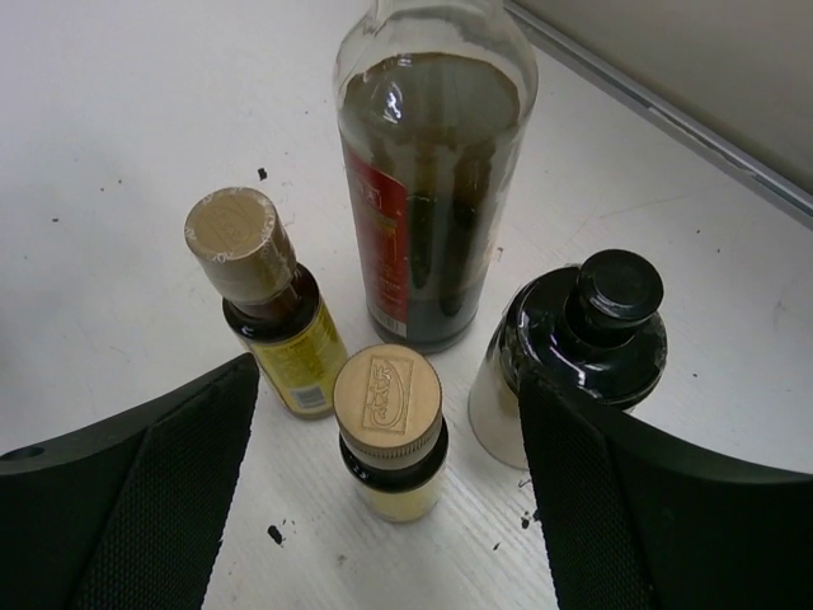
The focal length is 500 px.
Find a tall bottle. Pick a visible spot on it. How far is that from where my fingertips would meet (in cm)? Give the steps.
Where the fingertips would meet: at (385, 367), depth ≈ 14.9 cm
Tall bottle: at (436, 76), depth ≈ 13.9 cm
Forward = object depth − fingertip depth = 13.9 − 14.9 = -1.0 cm
Right of the fingertips ≈ 1.5 cm
Down from the fingertips ≈ -8.3 cm
Distance = √(forward² + right² + down²) = √((-1.0)² + 1.5² + (-8.3)²) = 8.5 cm
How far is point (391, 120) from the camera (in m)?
0.144
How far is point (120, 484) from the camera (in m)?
0.079
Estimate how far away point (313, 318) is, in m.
0.190
